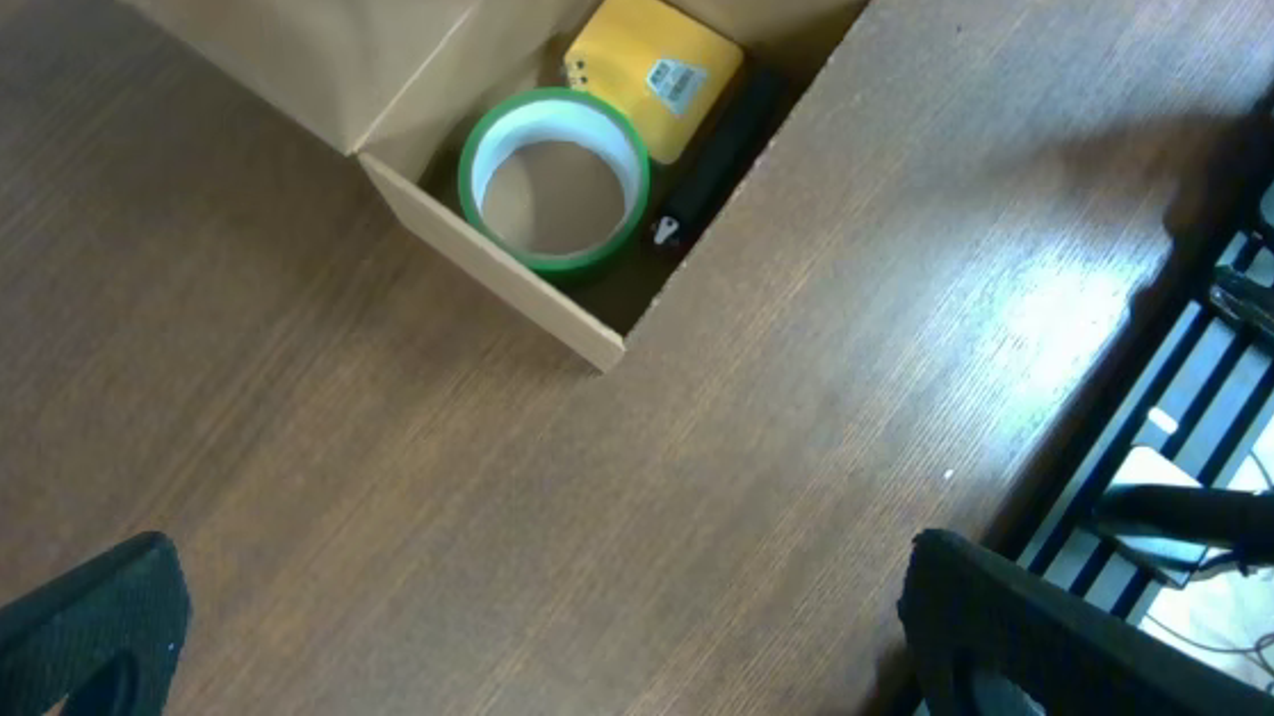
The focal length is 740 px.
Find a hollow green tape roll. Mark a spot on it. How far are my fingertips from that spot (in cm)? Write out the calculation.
Where the fingertips would meet: at (545, 569), depth: about 9.5 cm
Hollow green tape roll: at (548, 115), depth: about 37.3 cm
Forward = object depth - fingertip depth = 37.3 - 9.5 = 27.8 cm
Right of the fingertips: about -0.2 cm
Down from the fingertips: about -13.1 cm
Straight-line distance = sqrt(forward^2 + right^2 + down^2) = sqrt(27.8^2 + (-0.2)^2 + (-13.1)^2) = 30.7 cm
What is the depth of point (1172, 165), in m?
0.398
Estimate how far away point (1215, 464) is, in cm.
35.7
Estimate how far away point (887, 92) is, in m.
0.406
